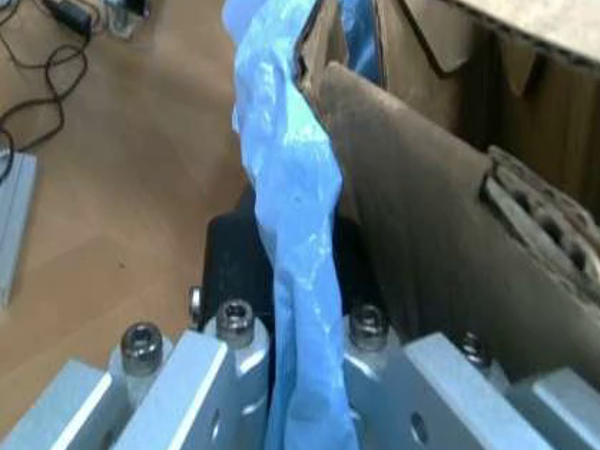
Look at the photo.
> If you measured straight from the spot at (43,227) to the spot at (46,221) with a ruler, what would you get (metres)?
0.013
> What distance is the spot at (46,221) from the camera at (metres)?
0.888
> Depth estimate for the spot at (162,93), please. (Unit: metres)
1.227
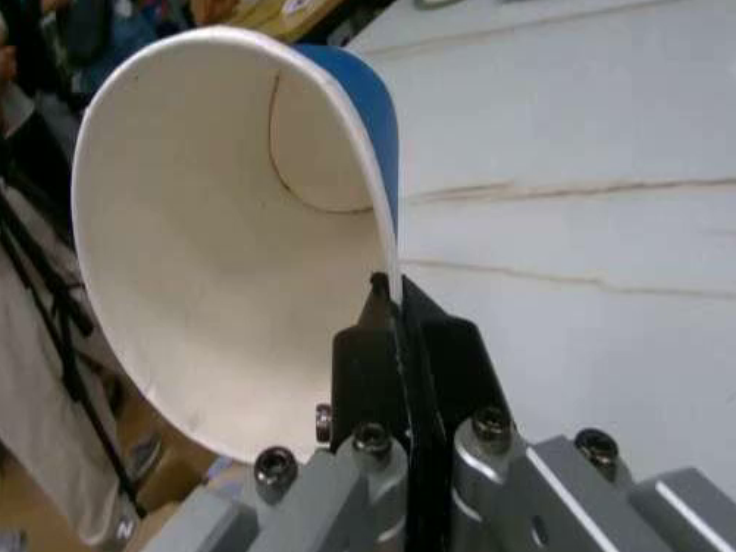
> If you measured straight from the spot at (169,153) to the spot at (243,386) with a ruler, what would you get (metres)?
0.073
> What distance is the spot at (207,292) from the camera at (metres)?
0.192
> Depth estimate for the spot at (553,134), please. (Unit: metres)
0.468
